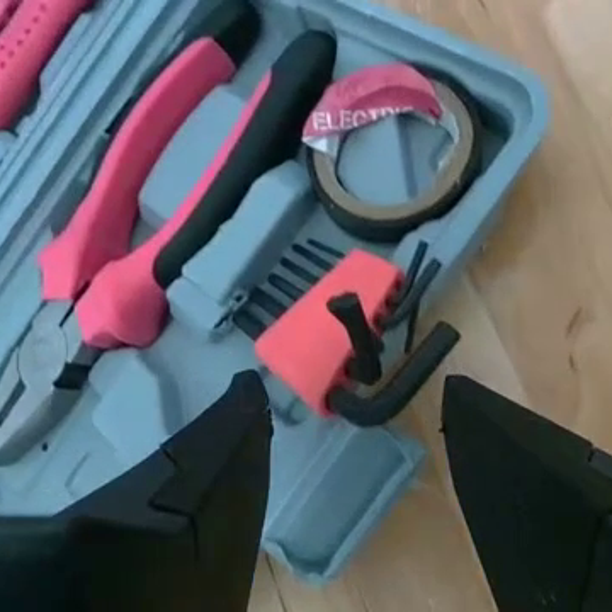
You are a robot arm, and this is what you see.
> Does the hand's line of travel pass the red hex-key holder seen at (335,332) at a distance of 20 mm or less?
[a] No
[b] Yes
[b] Yes
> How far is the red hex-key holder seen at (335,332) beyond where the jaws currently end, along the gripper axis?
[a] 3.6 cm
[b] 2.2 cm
[b] 2.2 cm
